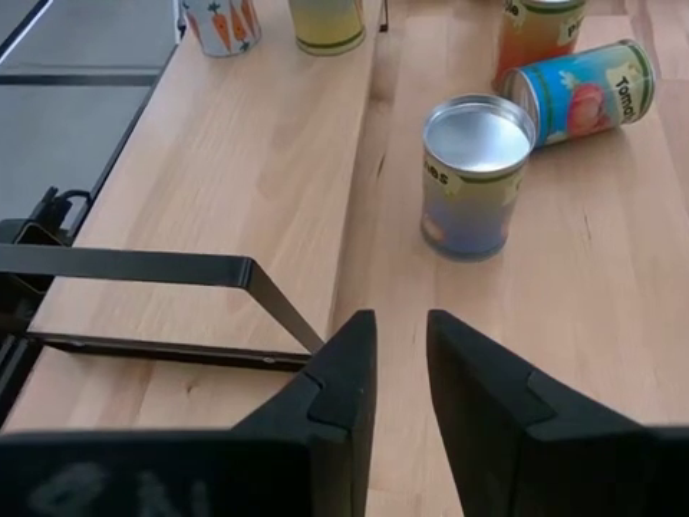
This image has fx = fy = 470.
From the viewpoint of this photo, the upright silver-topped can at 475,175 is 26.7 centimeters away.
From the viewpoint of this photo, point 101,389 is 32.8 centimeters away.
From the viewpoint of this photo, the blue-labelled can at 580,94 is 34.4 centimeters away.
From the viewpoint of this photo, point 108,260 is 15.9 centimeters away.
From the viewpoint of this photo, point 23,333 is 30.7 centimeters away.
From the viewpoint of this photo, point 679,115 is 39.6 centimeters away.
